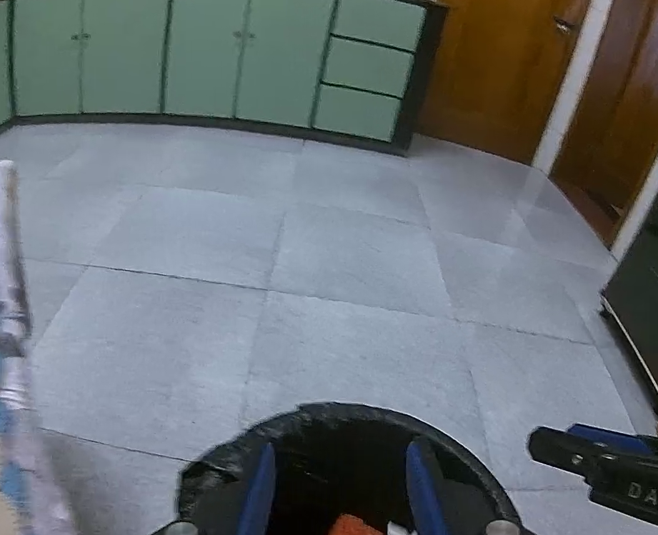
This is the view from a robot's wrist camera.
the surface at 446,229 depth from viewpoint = 4.9 ft
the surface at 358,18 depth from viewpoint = 5.4 ft
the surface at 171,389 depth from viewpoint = 2.5 ft
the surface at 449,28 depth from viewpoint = 6.8 ft
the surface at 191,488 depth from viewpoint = 1.1 ft
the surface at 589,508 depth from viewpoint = 2.2 ft
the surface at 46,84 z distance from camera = 5.7 ft
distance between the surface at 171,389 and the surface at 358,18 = 5.3 ft
